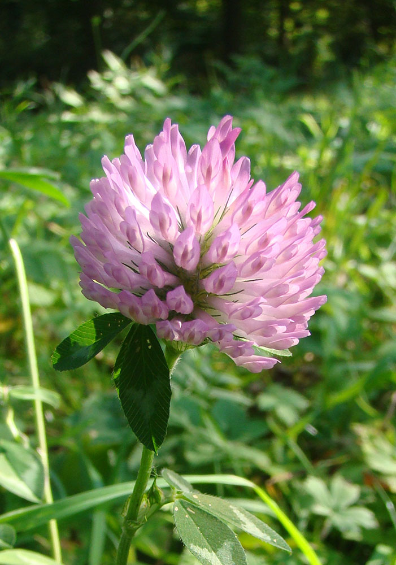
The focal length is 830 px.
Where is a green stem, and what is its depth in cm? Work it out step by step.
Location: (35, 386)
Endpoints: (13, 239), (60, 562)
Span in the image = sqrt((60 - 13)**2 + (562 - 239)**2) = 326 px
Actual span ~ 5.1 cm
Distance from the camera = focal length * actual span / span in the image = 830 * 5.1 / 326 = 13.0 cm
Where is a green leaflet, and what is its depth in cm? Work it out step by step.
Location: (143, 386)
Endpoints: (135, 324), (152, 450)
Span in the image = sqrt((152 - 135)**2 + (450 - 324)**2) = 127 px
Actual span ~ 1.4 cm
Distance from the camera = focal length * actual span / span in the image = 830 * 1.4 / 127 = 9.1 cm
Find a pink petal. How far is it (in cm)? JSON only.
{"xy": [221, 279], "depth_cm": 9.1}
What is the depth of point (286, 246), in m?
0.095
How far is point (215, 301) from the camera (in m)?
0.096
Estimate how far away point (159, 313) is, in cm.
9.0
